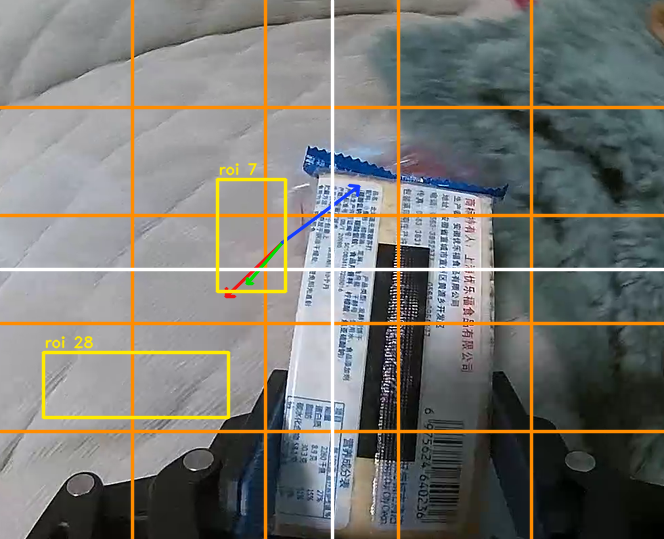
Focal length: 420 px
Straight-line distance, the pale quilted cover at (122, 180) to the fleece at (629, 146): twenty-one centimetres.
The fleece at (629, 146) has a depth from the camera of thirteen centimetres.
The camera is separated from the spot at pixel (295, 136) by twenty centimetres.
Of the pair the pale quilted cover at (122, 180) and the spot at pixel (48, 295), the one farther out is the pale quilted cover at (122, 180).
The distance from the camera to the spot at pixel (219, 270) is fifteen centimetres.
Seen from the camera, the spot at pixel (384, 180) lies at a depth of thirteen centimetres.
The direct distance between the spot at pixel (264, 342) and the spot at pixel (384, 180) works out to six centimetres.
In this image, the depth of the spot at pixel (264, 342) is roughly thirteen centimetres.
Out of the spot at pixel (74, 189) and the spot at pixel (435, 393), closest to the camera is the spot at pixel (435, 393).
